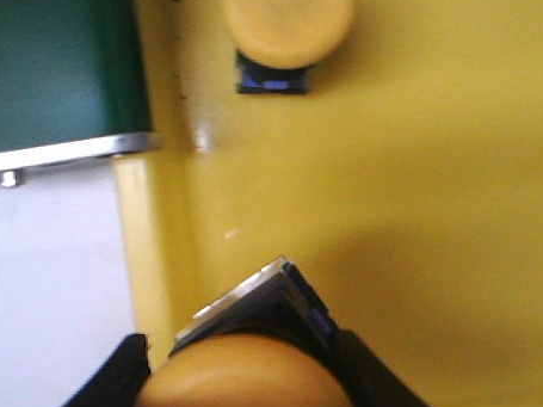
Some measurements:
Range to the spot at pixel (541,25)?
around 24.9 centimetres
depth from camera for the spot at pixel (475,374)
around 25.2 centimetres
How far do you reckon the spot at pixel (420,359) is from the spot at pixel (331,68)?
around 12.7 centimetres
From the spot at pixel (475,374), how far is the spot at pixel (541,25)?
around 14.6 centimetres
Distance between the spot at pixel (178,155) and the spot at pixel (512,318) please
around 15.4 centimetres
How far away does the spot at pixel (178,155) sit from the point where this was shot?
around 23.4 centimetres
